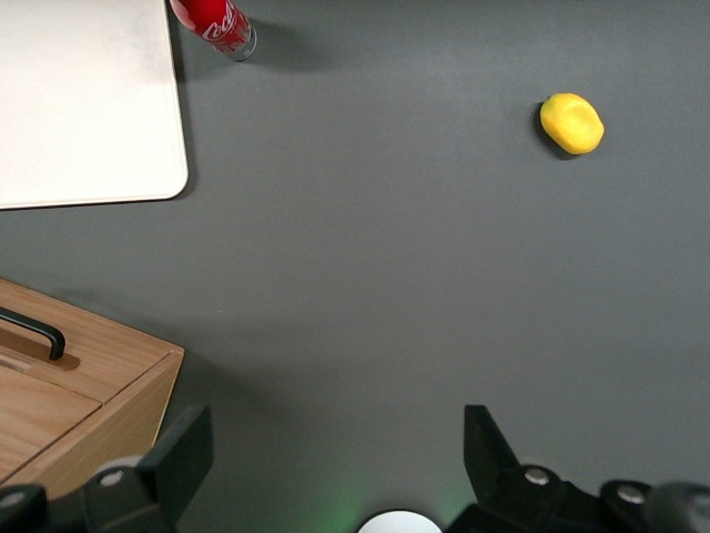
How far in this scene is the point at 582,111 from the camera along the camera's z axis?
487 mm

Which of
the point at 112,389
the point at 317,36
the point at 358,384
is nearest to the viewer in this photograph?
the point at 112,389

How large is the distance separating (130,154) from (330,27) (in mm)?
301

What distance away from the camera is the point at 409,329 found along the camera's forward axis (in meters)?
0.584

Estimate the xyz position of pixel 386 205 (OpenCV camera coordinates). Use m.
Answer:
(0.034, -0.079, 0.554)

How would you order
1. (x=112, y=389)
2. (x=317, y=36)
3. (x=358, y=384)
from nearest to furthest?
(x=112, y=389)
(x=317, y=36)
(x=358, y=384)

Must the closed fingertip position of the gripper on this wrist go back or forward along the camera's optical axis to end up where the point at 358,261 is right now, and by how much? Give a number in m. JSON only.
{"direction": "forward", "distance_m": 0.414}

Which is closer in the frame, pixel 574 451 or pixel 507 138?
pixel 507 138

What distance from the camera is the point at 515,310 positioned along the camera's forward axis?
22.71 inches

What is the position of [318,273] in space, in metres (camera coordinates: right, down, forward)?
(-0.055, 0.009, 0.573)

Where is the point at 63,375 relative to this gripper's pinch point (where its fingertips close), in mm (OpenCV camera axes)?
(-299, 60, 287)

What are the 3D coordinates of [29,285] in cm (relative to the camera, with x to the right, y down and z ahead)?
(-45.7, 2.6, 58.5)

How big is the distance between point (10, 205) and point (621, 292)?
0.825m

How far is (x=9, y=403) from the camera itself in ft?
1.271

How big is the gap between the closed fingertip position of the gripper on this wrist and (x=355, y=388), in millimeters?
462

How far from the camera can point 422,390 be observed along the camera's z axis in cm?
60.1

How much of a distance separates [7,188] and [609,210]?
792 mm

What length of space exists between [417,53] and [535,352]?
42.1 centimetres

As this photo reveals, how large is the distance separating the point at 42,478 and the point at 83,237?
0.335 m

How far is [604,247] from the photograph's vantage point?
559mm

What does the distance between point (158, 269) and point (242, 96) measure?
255 mm

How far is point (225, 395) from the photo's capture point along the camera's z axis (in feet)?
1.993

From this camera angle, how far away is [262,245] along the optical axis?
0.568 metres

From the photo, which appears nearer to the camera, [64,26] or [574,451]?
[64,26]

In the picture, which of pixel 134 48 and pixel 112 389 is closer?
pixel 112 389

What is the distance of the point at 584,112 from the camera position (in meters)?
0.487

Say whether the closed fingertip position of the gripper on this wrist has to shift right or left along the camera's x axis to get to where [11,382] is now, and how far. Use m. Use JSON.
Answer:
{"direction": "left", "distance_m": 0.327}
